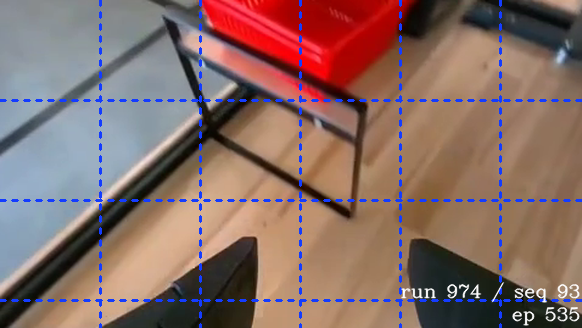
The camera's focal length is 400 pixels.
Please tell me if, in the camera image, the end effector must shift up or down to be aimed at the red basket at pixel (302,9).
Up.
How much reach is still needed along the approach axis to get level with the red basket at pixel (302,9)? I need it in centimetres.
~33.7 cm.
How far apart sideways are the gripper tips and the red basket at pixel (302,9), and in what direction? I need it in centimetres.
Left by 1.4 cm.
